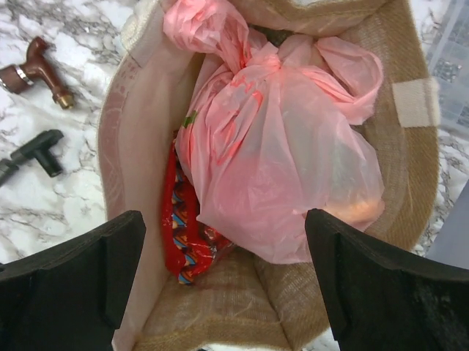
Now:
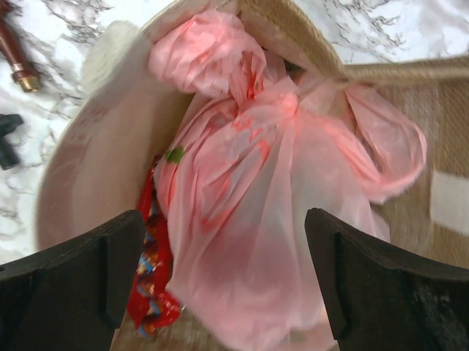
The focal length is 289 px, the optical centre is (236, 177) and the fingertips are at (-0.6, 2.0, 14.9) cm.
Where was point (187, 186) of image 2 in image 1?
[203, 138]
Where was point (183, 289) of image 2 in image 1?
[210, 206]
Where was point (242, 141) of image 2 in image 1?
[240, 93]
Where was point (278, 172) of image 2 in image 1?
[270, 108]
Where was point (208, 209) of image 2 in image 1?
[221, 150]
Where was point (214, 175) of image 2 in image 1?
[222, 123]
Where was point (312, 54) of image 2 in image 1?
[276, 5]
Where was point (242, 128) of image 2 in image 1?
[239, 83]
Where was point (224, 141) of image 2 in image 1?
[226, 97]
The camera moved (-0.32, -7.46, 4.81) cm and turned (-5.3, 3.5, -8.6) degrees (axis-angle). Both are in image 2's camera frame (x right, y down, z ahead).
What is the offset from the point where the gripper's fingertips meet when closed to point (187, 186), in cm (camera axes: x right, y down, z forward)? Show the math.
Match in image 1: (203, 138)
Lens distortion: small
Corrected for the turn = (203, 138) rotated by (5.3, -3.5, 8.6) degrees = (193, 104)
Parallax in y = 104 - 186 = -82 px
Pixels from centre = 104 - 177 = -73 px
Depth = (focal length * move down - pixels from centre * move ahead) / parallax = (289 * (-7.46) - (-73) * 4.81) / (-82) = (-2155.94 - (-351.13)) / (-82) = -1804.81 / (-82) = 22.0 cm
Right of the camera = (x - centre x) * depth / focal length = (187 - 236) * 22.0 / 289 = -3.7 cm
Down from the camera = (y - centre y) * depth / focal length = (186 - 177) * 22.0 / 289 = 0.7 cm
Offset = (right, down, depth) - fingertips = (-3.7, 0.7, 22.0) - (-0.6, 2.0, 14.9) = (-3.1, -1.3, 7.1) cm
Is that point where the fingertips would close? no
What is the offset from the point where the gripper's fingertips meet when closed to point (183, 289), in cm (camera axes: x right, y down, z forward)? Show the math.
Match in image 1: (210, 206)
Lens distortion: small
Corrected for the turn = (210, 206) rotated by (5.3, -3.5, 8.6) degrees = (190, 174)
Parallax in y = 174 - 289 = -115 px
Pixels from centre = 174 - 177 = -3 px
Depth = (focal length * move down - pixels from centre * move ahead) / parallax = (289 * (-7.46) - (-3) * 4.81) / (-115) = (-2155.94 - (-14.43)) / (-115) = -2141.51 / (-115) = 18.6 cm
Right of the camera: about -3.5 cm
Down from the camera: about 7.4 cm
Offset = (right, down, depth) - fingertips = (-3.5, 7.4, 18.6) - (-0.6, 2.0, 14.9) = (-2.9, 5.4, 3.7) cm
Is that point where the fingertips would close? no
